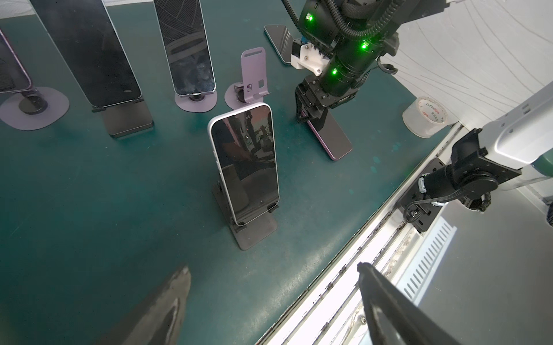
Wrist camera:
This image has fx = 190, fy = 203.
### does the gripper's pointing line pass within 30 millimeters of the white-rimmed phone @ (240, 132)
no

### Along the gripper's forward direction, how far do the fingertips have left to the white-rimmed phone @ (240, 132)?
The white-rimmed phone @ (240, 132): 135 millimeters.

### fingertips to the black stand @ (265, 220), forward component along the gripper's axis only?
189 millimeters forward.

